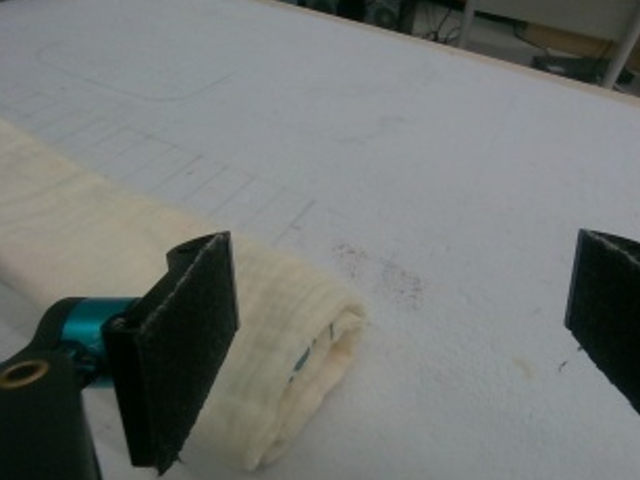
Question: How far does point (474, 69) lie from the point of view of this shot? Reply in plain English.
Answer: Somewhere near 15.7in.

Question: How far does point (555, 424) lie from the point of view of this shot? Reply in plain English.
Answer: Somewhere near 6.4in.

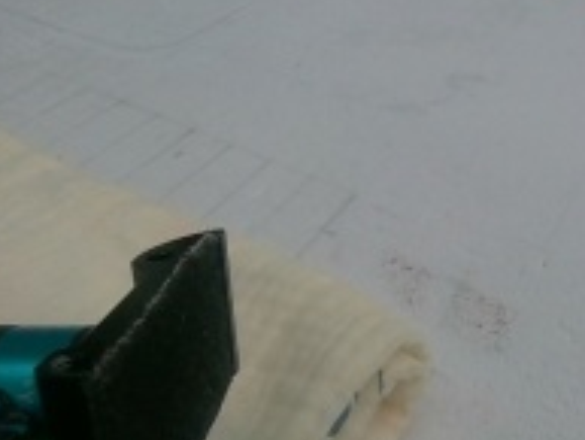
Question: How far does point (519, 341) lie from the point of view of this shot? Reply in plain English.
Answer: Somewhere near 7.9in.

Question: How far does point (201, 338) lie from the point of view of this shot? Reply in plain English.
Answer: Somewhere near 4.0in.

